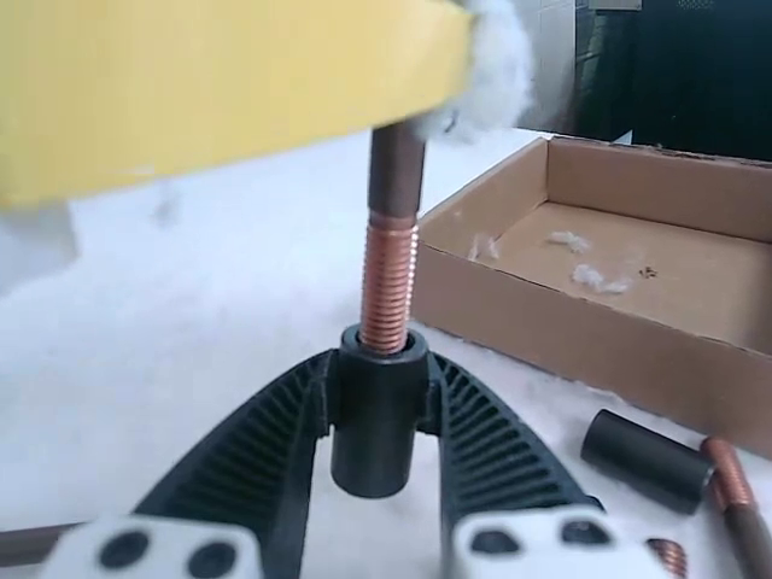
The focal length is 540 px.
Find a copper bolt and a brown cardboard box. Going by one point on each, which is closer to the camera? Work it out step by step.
Copper bolt: at (398, 151), depth ≈ 10.2 cm
Brown cardboard box: at (679, 344), depth ≈ 17.9 cm
Depths: 10.2 < 17.9
Closer to the camera: copper bolt
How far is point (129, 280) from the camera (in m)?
0.296
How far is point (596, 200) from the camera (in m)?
0.333
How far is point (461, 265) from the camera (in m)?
0.220
